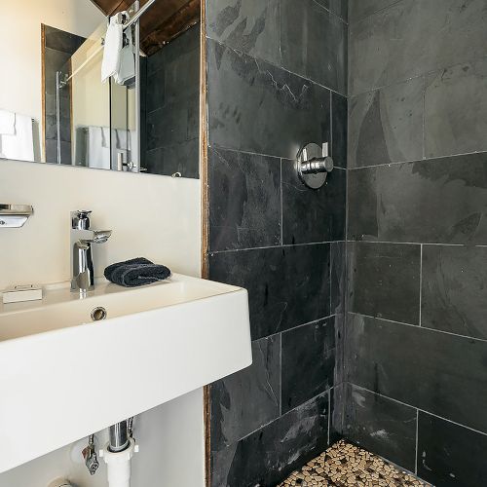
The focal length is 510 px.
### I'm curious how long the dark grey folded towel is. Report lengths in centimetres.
12.9

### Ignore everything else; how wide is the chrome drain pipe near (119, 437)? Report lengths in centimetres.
3.5

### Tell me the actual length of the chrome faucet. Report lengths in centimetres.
16.0

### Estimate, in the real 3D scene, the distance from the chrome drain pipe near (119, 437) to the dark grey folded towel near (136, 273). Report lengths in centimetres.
32.8

